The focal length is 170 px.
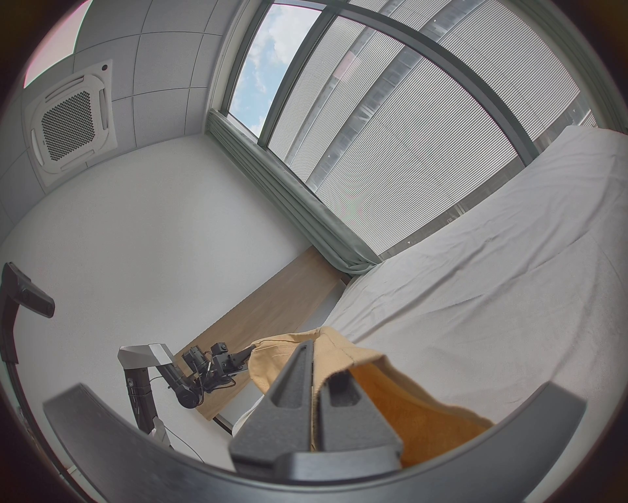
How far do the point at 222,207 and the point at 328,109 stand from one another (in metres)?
1.17

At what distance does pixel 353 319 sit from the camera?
85.0 centimetres

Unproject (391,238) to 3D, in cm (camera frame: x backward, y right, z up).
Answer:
(-123.8, 59.9, 10.3)

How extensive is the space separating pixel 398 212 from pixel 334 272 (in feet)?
2.37

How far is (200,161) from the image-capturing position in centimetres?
146.9

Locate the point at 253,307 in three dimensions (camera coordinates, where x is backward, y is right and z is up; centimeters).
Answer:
(-103.9, -39.6, -36.0)

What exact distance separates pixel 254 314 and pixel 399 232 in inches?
46.00

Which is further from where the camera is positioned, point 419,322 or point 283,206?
point 283,206

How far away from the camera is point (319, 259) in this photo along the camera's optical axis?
147.8cm

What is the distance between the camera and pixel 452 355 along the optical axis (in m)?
0.29

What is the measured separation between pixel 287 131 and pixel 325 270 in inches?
51.11

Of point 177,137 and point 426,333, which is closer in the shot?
point 426,333

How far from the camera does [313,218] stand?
1411mm

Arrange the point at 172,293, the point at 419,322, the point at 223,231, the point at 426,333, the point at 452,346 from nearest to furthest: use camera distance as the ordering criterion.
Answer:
1. the point at 452,346
2. the point at 426,333
3. the point at 419,322
4. the point at 172,293
5. the point at 223,231

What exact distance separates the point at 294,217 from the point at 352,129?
2.784ft

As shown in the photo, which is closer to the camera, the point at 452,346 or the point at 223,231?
the point at 452,346

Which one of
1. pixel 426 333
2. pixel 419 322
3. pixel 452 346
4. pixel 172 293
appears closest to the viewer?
pixel 452 346

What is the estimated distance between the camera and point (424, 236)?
1070mm

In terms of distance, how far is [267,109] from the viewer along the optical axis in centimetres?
135.6

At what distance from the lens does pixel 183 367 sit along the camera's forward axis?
2.188 ft

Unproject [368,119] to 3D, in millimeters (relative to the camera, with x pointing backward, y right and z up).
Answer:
(-928, 368, 892)

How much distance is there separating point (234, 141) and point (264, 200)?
2.427 ft

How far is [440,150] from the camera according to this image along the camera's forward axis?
781 mm
